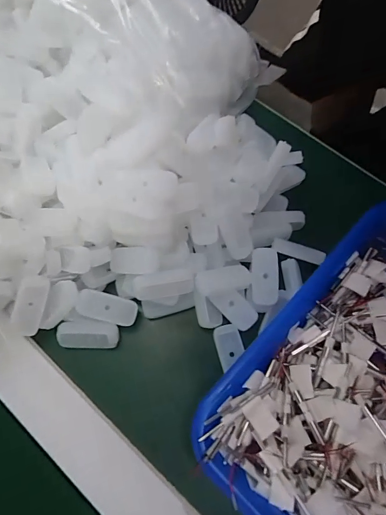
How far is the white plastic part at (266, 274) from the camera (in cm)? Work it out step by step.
Edge pixels: (263, 248), (265, 307)
Physical size ≈ 4.5 cm
Apparent size = √((265 − 263)² + (307 − 248)²) = 59 px
Focal length ≈ 350 px
Distance = focal length × physical size ÷ apparent size = 350 × 4.5 ÷ 59 = 26.7 cm
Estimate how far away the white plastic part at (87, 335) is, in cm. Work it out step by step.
Edge pixels: (56, 333), (119, 335)
Physical size ≈ 4.6 cm
Apparent size = √((119 − 56)² + (335 − 333)²) = 63 px
Distance = focal length × physical size ÷ apparent size = 350 × 4.6 ÷ 63 = 25.6 cm
